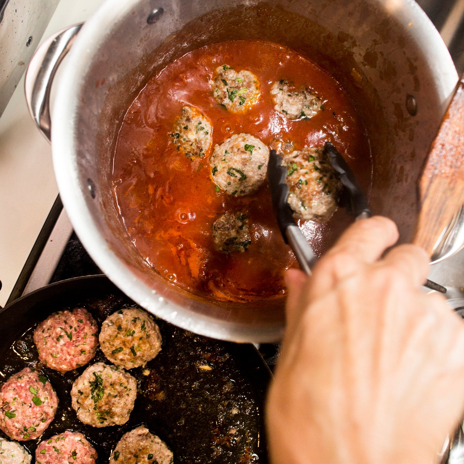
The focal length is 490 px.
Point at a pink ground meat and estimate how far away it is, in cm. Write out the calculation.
Position in the image: (67, 340)
Opposite edges: (39, 358), (94, 320)
Span in pixels = √((94 - 39)² + (358 - 320)²) = 67 px
Actual span ≈ 4.9 cm
Distance = focal length · actual span / span in pixels = 490 · 4.9 / 67 = 35.8 cm
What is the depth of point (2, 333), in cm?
35.3
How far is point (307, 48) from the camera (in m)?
0.327
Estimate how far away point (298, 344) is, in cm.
21.1
